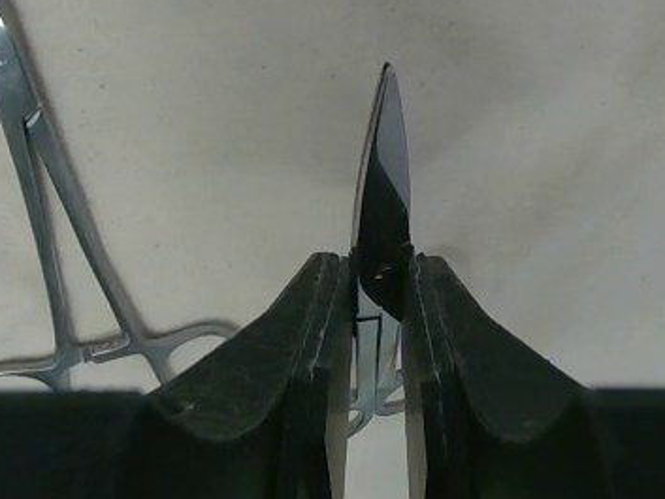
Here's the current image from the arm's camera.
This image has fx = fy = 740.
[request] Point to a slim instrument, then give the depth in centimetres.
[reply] (383, 162), 13 cm
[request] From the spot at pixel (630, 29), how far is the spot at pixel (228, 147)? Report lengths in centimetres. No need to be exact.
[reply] 10 cm
